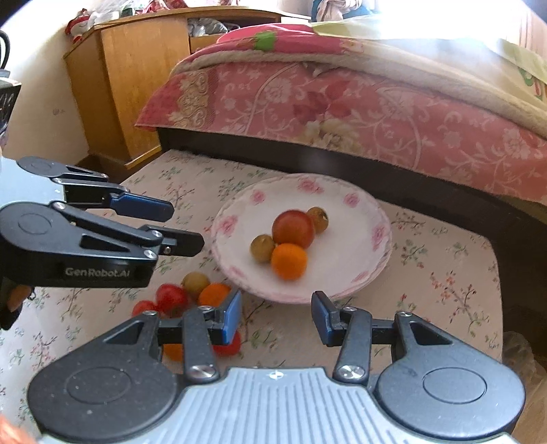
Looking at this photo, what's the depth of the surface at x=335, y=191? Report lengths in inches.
11.8in
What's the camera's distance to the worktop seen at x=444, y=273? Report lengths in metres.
0.226m
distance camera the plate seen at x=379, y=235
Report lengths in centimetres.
24.0cm
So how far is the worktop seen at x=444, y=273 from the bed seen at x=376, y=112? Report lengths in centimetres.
20.3cm
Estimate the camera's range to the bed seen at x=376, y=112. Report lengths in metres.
0.268m
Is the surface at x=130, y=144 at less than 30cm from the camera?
No
